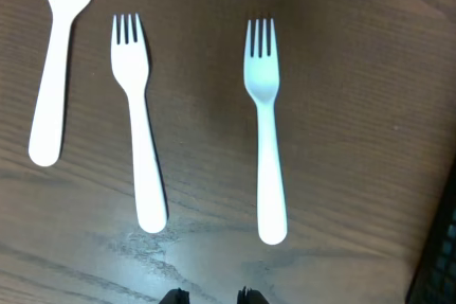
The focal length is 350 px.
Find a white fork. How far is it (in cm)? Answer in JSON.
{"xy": [268, 132], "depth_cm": 25.5}
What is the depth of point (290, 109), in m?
0.26
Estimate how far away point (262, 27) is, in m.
0.25
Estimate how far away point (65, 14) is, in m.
0.24
